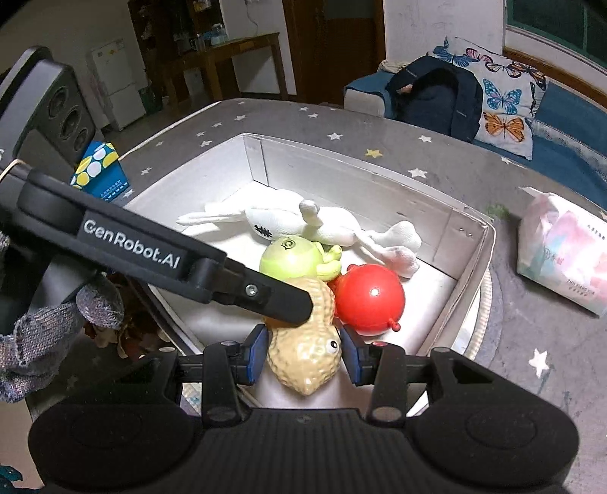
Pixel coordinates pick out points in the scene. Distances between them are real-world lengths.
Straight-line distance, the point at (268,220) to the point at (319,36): 247.5 cm.
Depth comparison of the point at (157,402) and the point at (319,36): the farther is the point at (319,36).
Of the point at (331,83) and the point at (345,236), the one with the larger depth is the point at (331,83).
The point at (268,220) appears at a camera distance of 23.8 cm.
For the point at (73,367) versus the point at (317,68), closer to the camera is the point at (73,367).
